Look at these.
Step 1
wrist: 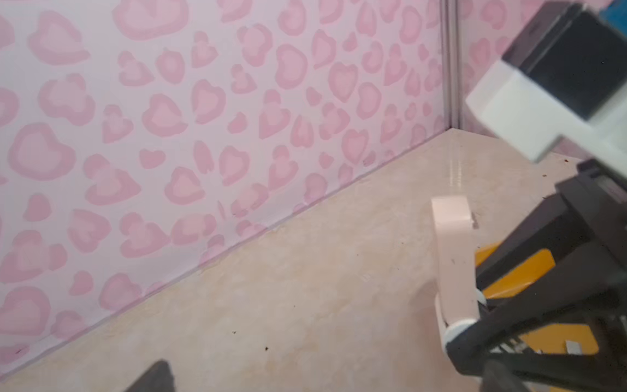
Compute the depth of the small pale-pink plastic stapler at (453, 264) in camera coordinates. around 16.2 cm
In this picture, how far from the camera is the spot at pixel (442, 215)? around 15.7 cm
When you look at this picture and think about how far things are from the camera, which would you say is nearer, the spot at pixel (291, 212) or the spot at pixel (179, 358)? the spot at pixel (179, 358)
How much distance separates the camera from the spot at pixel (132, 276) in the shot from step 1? around 60.3 cm
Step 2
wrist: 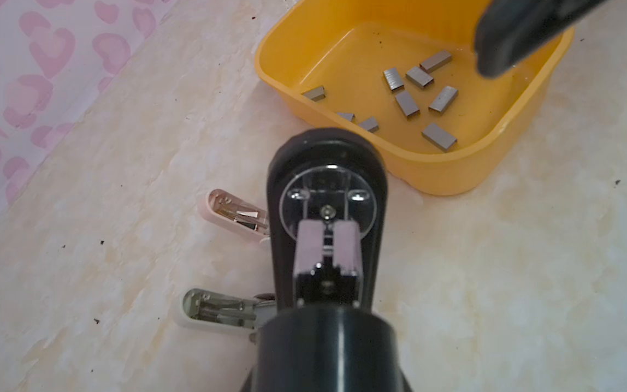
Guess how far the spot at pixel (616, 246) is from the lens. around 22.3 cm
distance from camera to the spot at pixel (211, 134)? around 41.6 cm
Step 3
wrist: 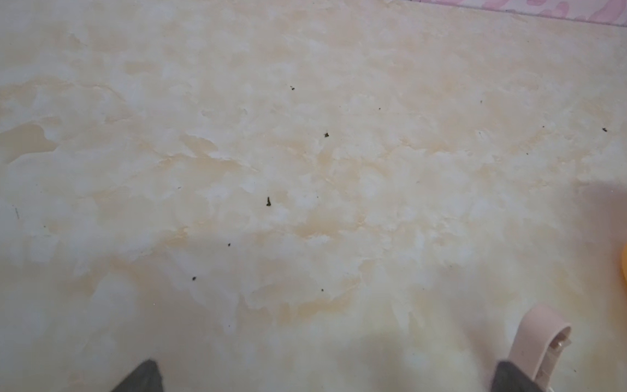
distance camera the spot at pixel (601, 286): around 29.0 cm
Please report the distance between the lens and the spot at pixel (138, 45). around 32.0 cm
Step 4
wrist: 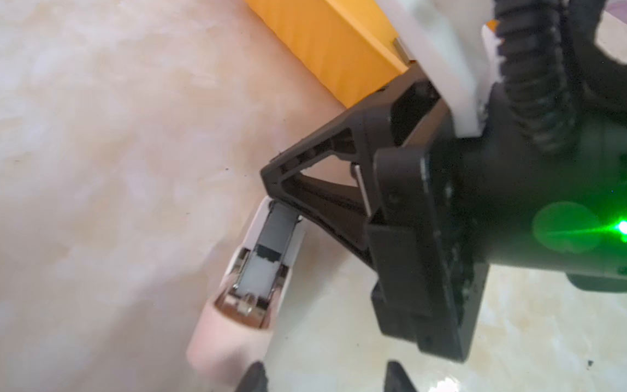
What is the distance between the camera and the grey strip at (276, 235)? around 17.4 cm
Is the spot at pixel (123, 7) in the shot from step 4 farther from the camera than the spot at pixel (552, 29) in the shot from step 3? no
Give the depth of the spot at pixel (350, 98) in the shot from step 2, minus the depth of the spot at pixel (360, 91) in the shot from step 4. 13.9 cm
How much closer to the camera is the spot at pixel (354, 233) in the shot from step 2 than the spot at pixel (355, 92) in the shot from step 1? 64.3 cm
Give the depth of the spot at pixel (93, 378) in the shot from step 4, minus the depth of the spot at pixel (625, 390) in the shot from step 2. -4.0 cm
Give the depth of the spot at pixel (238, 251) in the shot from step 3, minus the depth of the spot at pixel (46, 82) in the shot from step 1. -22.8 cm
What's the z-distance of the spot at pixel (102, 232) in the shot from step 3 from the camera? around 23.3 cm
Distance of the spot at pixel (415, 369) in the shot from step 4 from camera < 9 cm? no
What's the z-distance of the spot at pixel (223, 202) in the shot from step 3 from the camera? around 26.0 cm
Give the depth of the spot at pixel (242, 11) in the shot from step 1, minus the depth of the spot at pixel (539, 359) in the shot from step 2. 36.0 cm
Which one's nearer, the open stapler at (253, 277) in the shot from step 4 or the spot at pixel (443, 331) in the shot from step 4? the spot at pixel (443, 331) in the shot from step 4
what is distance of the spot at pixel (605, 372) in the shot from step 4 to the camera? around 20.9 cm
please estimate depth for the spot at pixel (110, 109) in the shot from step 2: around 52.5 cm
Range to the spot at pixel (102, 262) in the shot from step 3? around 22.4 cm
